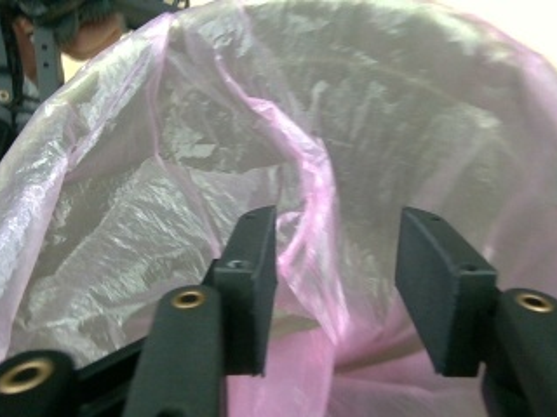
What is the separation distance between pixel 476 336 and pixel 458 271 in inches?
0.55

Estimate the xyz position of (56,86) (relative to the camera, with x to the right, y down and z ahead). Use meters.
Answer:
(-0.135, -0.075, 0.237)

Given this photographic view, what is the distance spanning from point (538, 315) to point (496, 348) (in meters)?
0.010

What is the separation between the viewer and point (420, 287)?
0.088 meters

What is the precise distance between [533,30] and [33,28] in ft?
1.435

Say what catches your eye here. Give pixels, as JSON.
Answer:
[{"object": "pink bag liner", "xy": [298, 164]}]

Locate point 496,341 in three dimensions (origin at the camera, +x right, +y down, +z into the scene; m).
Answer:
(0.040, 0.024, 0.067)

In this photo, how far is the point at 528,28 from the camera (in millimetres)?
373

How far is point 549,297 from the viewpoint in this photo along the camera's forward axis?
0.216 feet

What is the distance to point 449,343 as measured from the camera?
0.073 metres

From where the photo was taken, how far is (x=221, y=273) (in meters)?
0.073

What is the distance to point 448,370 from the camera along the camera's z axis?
2.95 inches

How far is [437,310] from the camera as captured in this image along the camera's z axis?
0.257 ft

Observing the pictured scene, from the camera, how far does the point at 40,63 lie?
0.235 metres

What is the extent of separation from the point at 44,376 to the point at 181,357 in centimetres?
1.9
